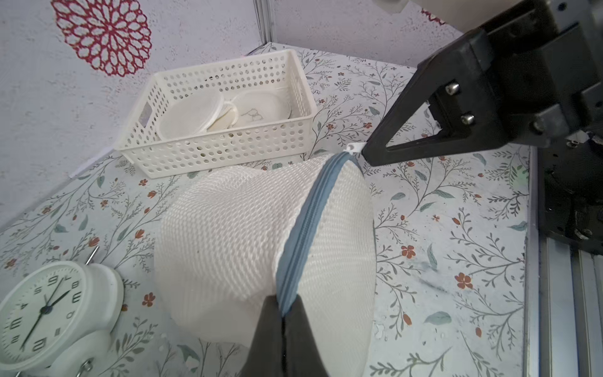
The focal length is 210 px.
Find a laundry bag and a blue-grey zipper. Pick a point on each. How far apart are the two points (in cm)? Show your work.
Laundry bag: at (228, 235), depth ~ 12.0 cm
Blue-grey zipper: at (306, 222), depth ~ 10.5 cm
Difference across the image ~ 4.4 cm
Depth difference = 12.0 - 10.5 = 1.5 cm
Straight-line distance = sqrt(difference across the image**2 + depth difference**2) = sqrt(4.4**2 + 1.5**2) = 4.6 cm
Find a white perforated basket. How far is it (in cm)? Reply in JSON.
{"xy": [228, 151], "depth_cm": 39.0}
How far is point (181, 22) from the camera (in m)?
0.532
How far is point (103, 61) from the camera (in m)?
0.440
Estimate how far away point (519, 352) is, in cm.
21.5
